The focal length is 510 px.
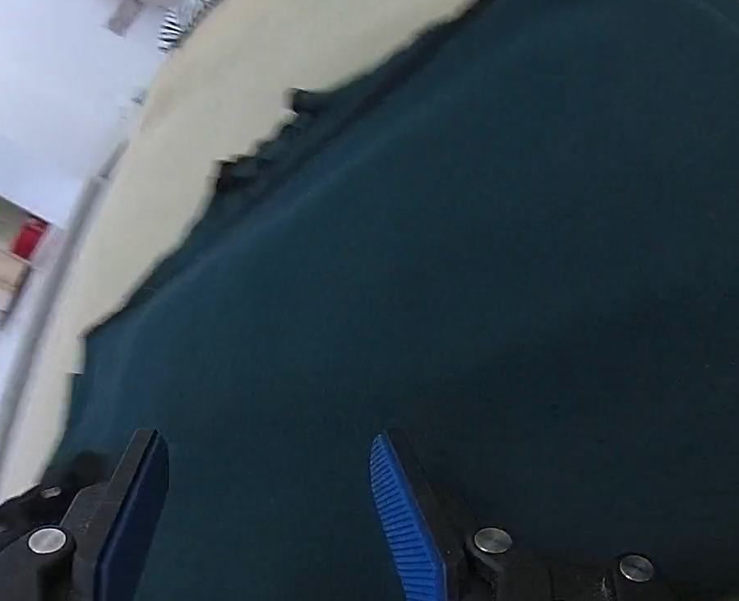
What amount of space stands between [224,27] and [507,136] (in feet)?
2.85

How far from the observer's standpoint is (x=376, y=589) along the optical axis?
133 mm

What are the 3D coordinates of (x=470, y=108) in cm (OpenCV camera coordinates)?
(4.5, -8.0, 20.3)

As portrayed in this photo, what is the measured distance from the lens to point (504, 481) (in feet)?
0.42

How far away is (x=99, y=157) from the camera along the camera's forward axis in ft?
6.10

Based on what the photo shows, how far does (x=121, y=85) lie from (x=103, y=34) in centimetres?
23.4

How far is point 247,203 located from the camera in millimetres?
315

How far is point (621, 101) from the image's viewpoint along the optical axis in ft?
0.51

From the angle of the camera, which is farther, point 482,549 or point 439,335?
point 439,335

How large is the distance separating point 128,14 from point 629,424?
204.8 cm

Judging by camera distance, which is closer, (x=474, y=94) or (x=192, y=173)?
(x=474, y=94)

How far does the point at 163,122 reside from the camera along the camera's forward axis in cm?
76.0

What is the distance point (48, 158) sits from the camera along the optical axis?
5.545ft

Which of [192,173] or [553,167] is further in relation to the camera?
[192,173]

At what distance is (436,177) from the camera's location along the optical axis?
20.0 centimetres

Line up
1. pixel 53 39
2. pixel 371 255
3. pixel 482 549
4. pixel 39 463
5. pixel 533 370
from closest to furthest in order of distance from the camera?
1. pixel 482 549
2. pixel 533 370
3. pixel 371 255
4. pixel 39 463
5. pixel 53 39

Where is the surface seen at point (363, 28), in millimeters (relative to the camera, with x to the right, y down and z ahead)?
(4, -211, 359)

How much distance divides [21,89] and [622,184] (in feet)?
7.54

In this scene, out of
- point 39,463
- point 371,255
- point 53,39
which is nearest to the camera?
point 371,255

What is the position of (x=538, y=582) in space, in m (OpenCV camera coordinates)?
(0.029, 0.043, 0.069)

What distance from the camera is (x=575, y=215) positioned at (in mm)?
152

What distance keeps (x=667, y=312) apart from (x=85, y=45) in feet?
7.05

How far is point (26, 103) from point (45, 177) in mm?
348
